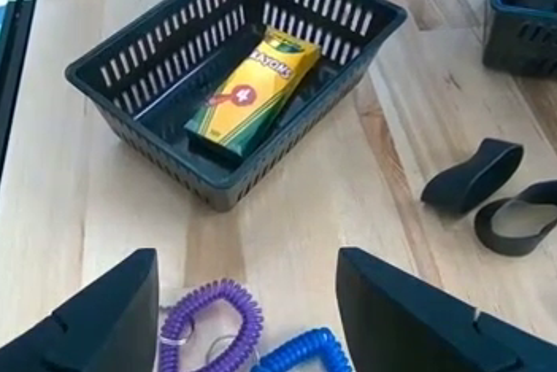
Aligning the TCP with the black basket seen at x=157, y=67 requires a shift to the left.
